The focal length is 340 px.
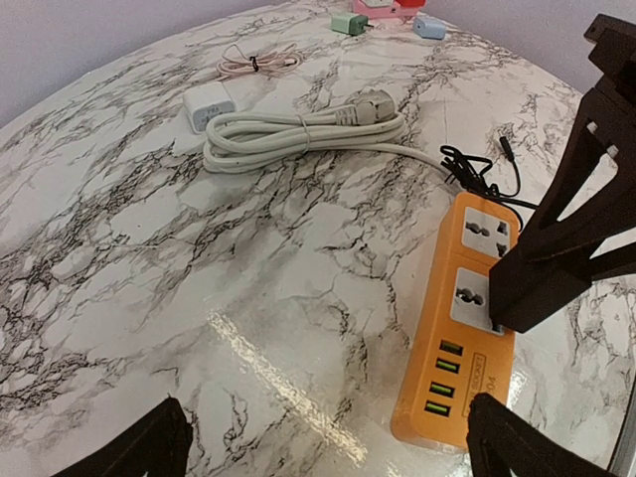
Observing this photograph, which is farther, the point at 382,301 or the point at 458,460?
the point at 382,301

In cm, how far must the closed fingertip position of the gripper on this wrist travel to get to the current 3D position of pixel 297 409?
7.5

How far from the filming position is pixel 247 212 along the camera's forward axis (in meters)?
0.230

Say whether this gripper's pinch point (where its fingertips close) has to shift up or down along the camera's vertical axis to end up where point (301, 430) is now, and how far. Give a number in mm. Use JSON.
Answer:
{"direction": "down", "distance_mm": 41}

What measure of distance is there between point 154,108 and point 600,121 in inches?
14.48

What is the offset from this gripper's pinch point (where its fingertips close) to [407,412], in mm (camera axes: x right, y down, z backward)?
(36, 21, -41)

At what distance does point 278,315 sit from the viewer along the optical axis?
0.620 feet

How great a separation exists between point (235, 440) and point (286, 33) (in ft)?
1.646

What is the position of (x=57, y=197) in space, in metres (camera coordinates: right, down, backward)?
(-0.235, -0.042, -0.230)

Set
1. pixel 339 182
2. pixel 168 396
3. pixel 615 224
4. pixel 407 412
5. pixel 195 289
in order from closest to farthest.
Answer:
pixel 615 224 < pixel 407 412 < pixel 168 396 < pixel 195 289 < pixel 339 182

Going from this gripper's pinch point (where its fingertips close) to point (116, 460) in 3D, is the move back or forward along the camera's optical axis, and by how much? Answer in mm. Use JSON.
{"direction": "back", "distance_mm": 37}

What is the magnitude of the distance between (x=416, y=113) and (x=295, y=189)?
0.166 m

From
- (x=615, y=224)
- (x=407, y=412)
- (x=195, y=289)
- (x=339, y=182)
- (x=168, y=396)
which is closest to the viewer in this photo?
(x=615, y=224)

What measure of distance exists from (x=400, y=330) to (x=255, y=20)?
20.83 inches

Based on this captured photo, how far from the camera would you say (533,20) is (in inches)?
17.82

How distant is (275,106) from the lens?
12.10 inches

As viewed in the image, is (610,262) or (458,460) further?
(458,460)

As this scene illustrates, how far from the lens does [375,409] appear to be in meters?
0.161

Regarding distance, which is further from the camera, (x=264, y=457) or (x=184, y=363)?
(x=184, y=363)

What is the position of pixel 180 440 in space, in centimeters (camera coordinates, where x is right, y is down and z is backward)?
(-4.5, 6.1, -8.6)

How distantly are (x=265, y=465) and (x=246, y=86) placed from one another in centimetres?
34.1

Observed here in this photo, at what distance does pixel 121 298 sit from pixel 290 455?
0.455ft

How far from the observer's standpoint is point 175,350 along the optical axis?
0.171 metres

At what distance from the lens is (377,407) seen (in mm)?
162

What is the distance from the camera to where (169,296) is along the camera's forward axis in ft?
0.623

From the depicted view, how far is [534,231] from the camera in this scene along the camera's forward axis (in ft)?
0.422

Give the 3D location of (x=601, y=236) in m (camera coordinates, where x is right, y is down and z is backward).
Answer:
(0.102, -0.003, -0.094)
